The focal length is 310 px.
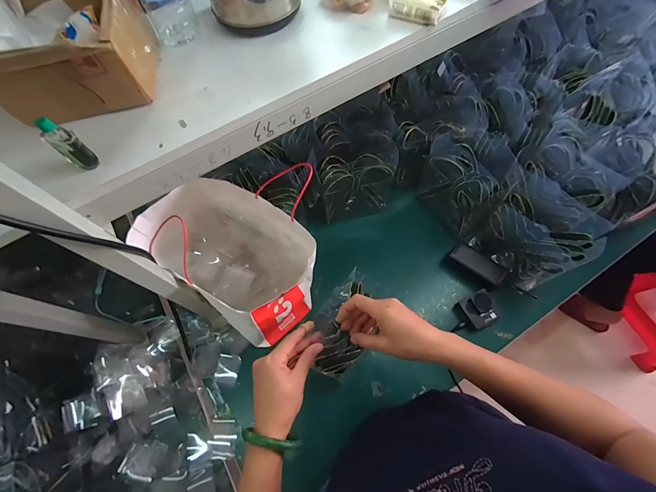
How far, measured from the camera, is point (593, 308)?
1.394 meters

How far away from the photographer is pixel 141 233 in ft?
2.063

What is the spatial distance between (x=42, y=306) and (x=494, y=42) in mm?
1193

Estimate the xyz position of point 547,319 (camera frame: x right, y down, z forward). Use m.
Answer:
(1.053, 0.354, 1.471)

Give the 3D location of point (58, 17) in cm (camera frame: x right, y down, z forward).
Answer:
(-37.8, -32.1, 43.0)

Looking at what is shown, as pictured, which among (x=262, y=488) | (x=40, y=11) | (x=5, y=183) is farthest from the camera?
(x=40, y=11)

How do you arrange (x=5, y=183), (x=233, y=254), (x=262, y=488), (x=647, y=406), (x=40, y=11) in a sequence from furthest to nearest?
(x=647, y=406)
(x=233, y=254)
(x=40, y=11)
(x=262, y=488)
(x=5, y=183)

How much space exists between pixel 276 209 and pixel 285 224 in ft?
0.132

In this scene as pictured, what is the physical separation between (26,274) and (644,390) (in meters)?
2.354

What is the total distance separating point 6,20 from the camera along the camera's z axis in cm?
38.3

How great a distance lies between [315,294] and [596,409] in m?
0.548

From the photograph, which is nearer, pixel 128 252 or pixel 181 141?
pixel 181 141

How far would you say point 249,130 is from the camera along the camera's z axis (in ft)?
1.368

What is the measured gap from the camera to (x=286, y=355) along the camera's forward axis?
1.373 feet

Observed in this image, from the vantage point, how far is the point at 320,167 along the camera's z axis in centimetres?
74.5

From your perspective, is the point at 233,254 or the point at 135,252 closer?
the point at 135,252

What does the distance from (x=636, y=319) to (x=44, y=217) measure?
6.389 feet

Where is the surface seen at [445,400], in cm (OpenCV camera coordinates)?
(14.6, 19.2, 38.0)

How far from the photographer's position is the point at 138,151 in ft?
1.235

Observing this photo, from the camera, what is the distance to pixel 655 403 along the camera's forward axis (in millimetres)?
1417

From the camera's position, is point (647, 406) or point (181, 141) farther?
point (647, 406)

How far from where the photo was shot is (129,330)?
0.691 metres

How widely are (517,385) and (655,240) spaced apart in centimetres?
125.0
